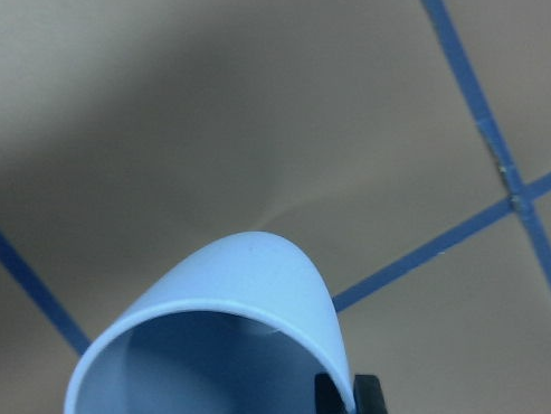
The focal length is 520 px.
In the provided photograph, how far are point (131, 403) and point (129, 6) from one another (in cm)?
17.1

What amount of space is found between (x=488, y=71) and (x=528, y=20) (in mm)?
30

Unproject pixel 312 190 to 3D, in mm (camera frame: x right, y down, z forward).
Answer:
(19, -8, 267)

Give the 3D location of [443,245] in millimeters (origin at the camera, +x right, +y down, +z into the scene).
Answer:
(92, 21, 280)

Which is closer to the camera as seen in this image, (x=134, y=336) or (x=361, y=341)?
(x=134, y=336)

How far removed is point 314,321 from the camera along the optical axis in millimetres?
147

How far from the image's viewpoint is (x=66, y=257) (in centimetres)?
26.5

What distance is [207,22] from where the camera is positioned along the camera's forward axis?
0.24 metres

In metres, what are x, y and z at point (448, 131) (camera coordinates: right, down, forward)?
(0.090, -0.039, 0.265)

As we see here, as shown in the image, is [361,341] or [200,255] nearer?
[200,255]

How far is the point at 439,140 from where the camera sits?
266 millimetres

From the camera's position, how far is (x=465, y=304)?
0.29m

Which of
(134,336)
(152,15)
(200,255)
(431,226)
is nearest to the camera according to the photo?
(134,336)

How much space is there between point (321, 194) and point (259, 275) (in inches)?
4.45

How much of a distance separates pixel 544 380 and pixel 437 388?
0.07 metres

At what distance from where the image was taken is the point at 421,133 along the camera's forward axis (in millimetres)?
264

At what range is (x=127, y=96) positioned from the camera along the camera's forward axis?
24.9cm

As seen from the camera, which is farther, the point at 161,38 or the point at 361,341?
the point at 361,341

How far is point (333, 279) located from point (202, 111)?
11.1 centimetres

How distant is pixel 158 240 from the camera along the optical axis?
0.27m

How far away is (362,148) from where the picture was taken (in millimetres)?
263

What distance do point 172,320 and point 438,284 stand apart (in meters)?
0.15

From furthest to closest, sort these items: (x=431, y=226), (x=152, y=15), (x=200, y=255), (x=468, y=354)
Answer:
(x=468, y=354) > (x=431, y=226) > (x=152, y=15) > (x=200, y=255)
